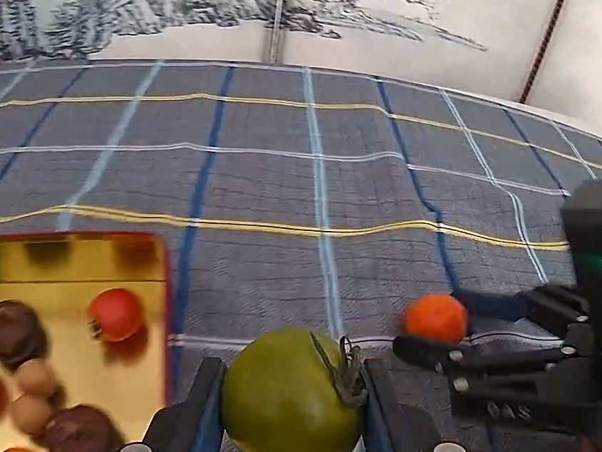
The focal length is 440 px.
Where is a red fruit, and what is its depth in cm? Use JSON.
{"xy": [116, 316], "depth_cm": 24.5}
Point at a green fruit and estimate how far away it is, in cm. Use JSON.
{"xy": [290, 390], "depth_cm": 9.8}
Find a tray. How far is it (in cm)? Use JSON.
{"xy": [56, 274], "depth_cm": 27.6}
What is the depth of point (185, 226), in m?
0.339
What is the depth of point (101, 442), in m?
0.195
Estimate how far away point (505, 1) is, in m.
0.615
